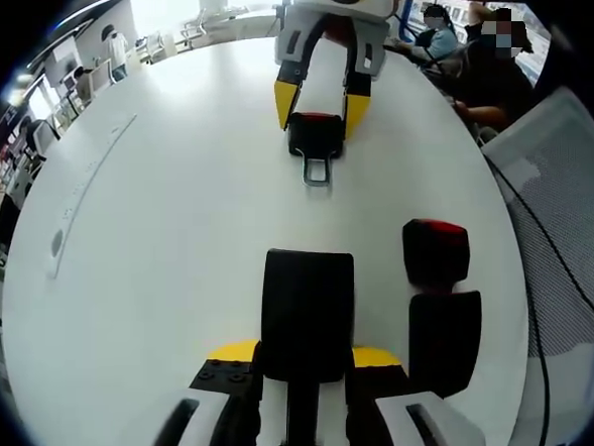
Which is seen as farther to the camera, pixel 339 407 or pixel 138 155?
pixel 138 155

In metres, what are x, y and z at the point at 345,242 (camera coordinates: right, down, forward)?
(0.035, 0.014, 0.150)

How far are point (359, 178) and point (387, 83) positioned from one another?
0.829ft

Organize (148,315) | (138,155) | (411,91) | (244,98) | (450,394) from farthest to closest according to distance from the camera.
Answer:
1. (411,91)
2. (244,98)
3. (138,155)
4. (148,315)
5. (450,394)

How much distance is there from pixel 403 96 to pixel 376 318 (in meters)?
0.326

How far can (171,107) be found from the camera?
0.797 feet

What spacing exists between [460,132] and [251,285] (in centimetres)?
35.5

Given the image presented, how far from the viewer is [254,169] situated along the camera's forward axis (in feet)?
0.591

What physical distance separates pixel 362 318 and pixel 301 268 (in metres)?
0.058

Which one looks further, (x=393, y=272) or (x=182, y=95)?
(x=182, y=95)

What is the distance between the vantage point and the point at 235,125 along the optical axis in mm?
211

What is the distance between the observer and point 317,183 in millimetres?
169

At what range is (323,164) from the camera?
0.596 ft

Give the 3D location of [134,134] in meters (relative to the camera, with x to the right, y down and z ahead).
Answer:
(-0.229, -0.132, 0.219)

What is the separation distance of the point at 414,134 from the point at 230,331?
277 millimetres

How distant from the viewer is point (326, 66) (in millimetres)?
303

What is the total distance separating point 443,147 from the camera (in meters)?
0.213

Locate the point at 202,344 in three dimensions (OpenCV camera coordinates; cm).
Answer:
(-6.4, 7.9, 11.4)

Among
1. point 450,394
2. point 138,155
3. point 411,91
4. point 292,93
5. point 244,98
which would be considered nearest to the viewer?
point 450,394

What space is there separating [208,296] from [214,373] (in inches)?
2.79

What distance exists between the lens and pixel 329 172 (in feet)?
0.564

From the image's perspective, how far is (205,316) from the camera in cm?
12.3

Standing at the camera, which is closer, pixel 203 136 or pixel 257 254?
pixel 257 254
